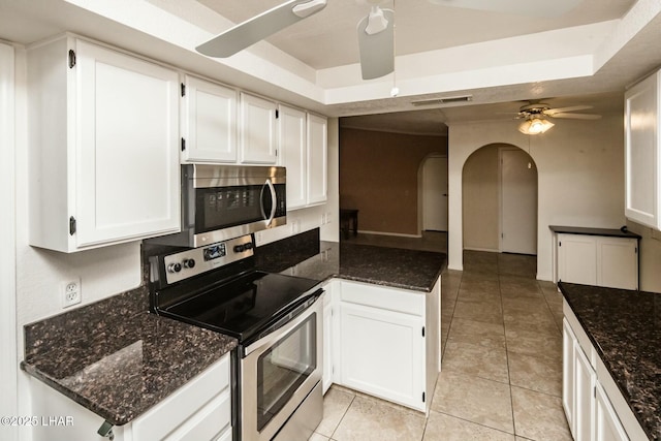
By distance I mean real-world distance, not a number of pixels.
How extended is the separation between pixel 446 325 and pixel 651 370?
243 centimetres

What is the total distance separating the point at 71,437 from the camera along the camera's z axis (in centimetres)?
123

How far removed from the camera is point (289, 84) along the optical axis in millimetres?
2137

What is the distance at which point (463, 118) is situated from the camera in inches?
204

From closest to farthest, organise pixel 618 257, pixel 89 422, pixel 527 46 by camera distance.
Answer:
pixel 89 422 → pixel 527 46 → pixel 618 257

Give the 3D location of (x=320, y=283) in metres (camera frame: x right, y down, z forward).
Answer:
(-0.06, 0.40, 2.16)

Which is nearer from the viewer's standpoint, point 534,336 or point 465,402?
point 465,402

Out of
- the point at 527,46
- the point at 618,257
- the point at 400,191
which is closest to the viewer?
the point at 527,46

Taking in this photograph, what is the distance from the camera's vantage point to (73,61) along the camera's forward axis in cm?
124

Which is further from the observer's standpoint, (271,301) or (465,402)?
(465,402)

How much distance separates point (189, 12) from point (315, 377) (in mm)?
2144

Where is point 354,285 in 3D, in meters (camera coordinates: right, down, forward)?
(0.16, 0.44, 2.32)

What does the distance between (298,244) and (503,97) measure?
195cm

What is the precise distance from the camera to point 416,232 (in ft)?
27.7

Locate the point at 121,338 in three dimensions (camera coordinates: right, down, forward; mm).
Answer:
(-900, 506, 1474)

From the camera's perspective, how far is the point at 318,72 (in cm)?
281

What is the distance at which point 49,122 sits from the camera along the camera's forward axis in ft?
4.23

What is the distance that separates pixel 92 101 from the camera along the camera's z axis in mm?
1277

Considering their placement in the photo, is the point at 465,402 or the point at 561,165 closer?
the point at 465,402

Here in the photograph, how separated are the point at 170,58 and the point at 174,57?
20mm

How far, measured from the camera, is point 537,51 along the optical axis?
2.14 metres

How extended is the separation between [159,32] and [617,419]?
2.24 meters

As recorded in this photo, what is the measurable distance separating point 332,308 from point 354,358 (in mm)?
384
